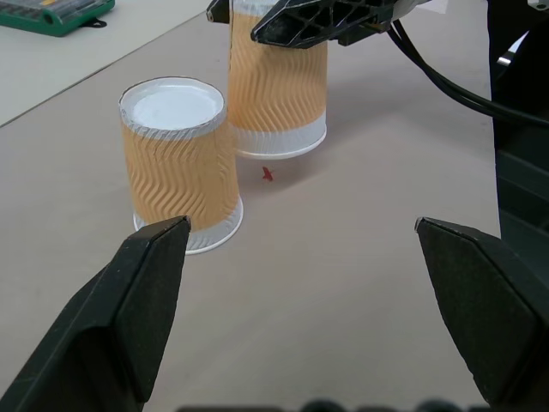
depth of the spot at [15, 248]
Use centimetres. 20.8 centimetres
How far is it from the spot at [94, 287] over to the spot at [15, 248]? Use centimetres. 19.1 centimetres
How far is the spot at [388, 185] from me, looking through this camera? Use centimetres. 26.9 centimetres
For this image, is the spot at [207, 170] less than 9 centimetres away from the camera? no
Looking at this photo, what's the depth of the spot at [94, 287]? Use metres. 0.064 metres
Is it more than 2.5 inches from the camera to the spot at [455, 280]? yes
